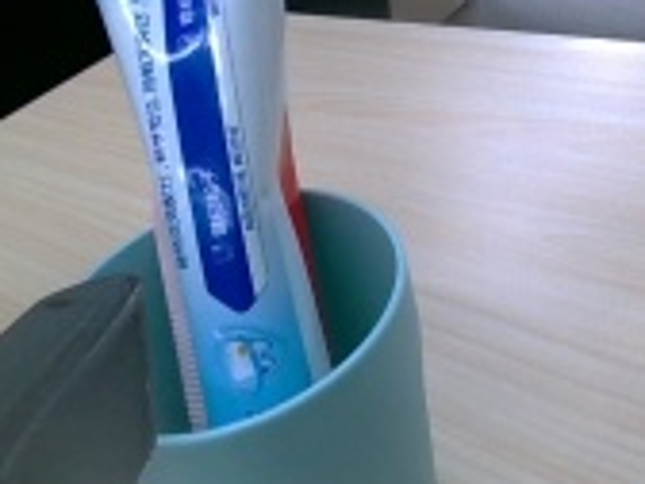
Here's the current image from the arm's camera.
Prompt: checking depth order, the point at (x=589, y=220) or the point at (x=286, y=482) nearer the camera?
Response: point at (x=286, y=482)

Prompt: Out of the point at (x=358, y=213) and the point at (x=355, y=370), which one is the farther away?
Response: point at (x=358, y=213)

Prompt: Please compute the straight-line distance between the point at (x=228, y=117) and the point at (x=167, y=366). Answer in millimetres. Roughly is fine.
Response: 79

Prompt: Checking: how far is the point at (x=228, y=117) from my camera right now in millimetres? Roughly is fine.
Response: 187

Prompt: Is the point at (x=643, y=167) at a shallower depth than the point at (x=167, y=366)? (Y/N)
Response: N

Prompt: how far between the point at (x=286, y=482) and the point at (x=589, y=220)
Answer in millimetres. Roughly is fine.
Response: 213

